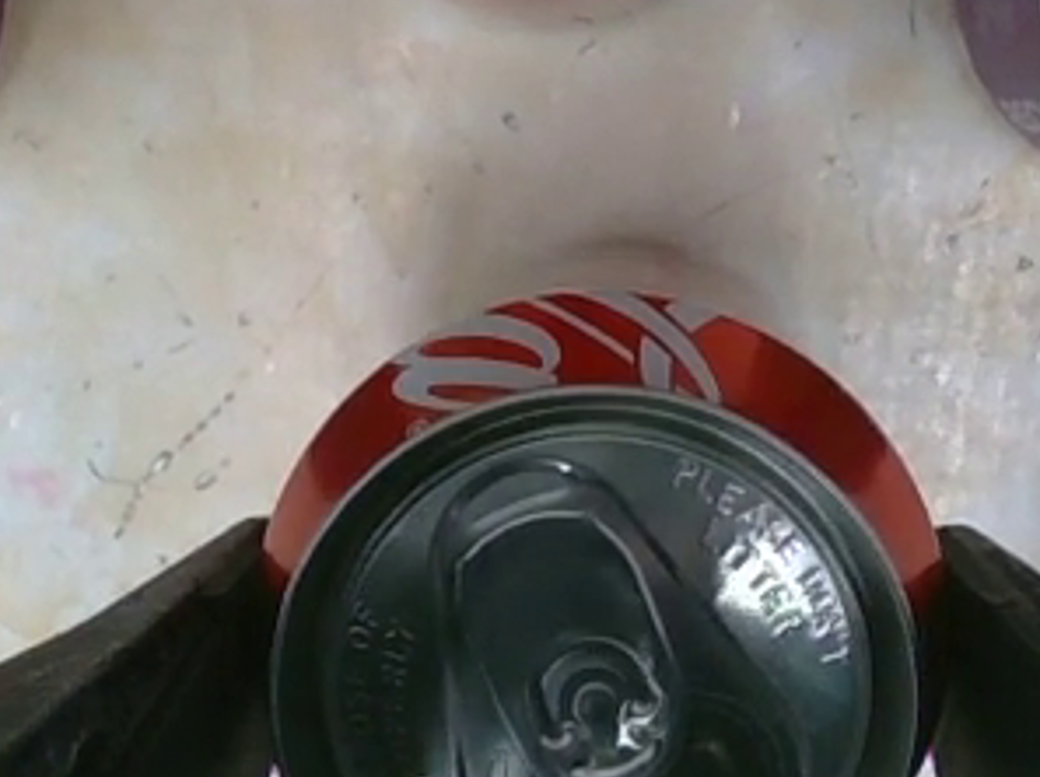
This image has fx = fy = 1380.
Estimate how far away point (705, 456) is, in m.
0.115
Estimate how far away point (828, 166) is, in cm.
21.9
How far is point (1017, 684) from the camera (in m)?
0.118
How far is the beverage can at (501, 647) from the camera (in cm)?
12.1
